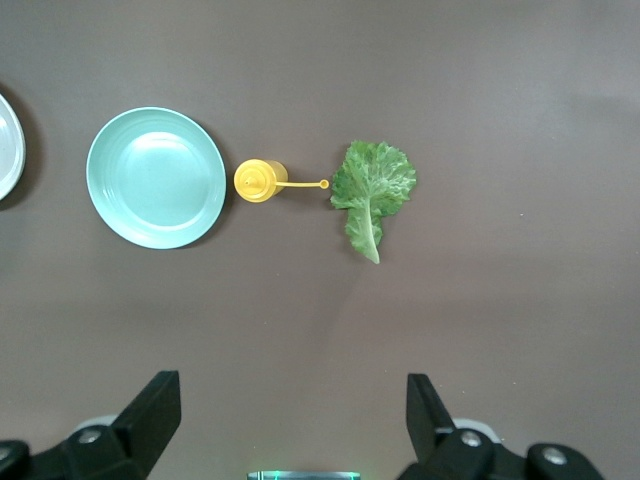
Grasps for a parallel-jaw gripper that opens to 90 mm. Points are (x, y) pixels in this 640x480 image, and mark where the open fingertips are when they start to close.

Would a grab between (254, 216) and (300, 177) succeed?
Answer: No

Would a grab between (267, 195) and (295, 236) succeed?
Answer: No

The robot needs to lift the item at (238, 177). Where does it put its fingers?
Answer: [[244, 205], [279, 160]]

